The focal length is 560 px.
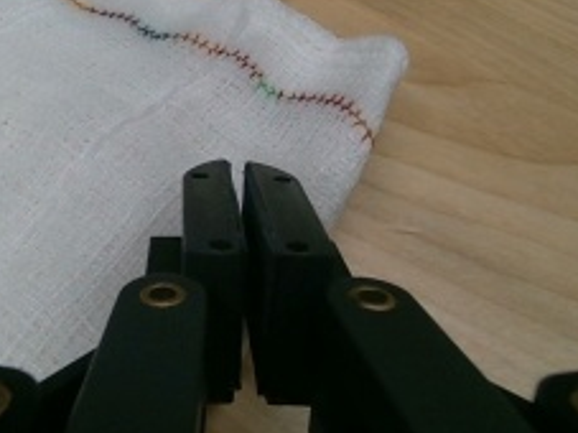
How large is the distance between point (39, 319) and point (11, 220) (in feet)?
0.065

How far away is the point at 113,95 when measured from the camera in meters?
0.115

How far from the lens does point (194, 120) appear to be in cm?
11.4

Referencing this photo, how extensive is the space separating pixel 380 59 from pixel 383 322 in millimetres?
78

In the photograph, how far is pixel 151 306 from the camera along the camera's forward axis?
2.60 inches

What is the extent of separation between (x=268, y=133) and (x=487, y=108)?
0.211ft

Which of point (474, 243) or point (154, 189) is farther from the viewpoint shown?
point (474, 243)

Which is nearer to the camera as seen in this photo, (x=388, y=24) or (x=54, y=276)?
(x=54, y=276)

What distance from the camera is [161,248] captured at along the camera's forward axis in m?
0.084

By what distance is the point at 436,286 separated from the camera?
122 millimetres

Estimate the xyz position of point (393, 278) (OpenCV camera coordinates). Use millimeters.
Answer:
(21, 13, 121)

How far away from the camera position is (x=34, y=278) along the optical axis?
0.089 m

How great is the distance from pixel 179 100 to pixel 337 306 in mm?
66

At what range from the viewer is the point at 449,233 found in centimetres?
12.9

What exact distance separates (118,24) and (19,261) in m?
0.072

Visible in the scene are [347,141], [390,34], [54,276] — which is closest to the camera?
[54,276]

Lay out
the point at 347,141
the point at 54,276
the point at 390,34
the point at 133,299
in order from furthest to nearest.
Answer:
the point at 390,34 → the point at 347,141 → the point at 54,276 → the point at 133,299

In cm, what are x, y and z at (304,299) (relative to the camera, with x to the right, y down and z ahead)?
(0.2, 1.1, 7.7)

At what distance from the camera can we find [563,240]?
0.435 ft

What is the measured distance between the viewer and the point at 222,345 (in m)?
0.077

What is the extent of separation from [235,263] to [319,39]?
76 mm

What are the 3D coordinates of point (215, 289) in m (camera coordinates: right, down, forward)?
(-0.010, 0.010, 0.076)
